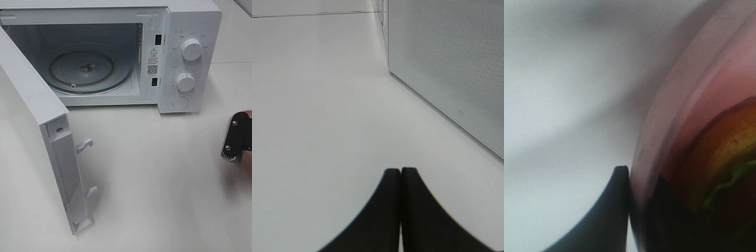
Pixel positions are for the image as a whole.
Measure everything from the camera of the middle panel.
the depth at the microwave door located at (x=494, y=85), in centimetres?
34.9
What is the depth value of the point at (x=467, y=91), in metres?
0.394
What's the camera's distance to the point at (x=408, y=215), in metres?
0.087
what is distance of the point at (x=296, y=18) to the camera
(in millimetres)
677
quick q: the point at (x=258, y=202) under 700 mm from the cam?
Yes.
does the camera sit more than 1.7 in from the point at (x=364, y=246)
Yes.
